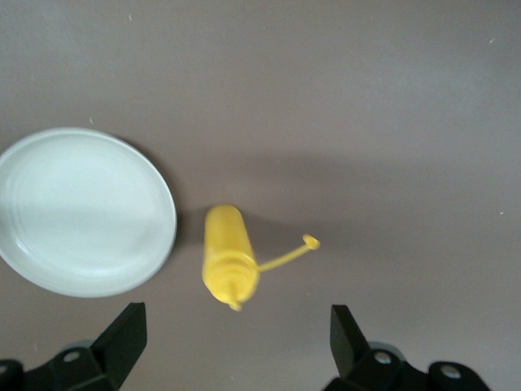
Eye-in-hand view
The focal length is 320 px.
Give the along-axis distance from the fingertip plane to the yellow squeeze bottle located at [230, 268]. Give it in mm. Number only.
106
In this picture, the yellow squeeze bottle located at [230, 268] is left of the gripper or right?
left
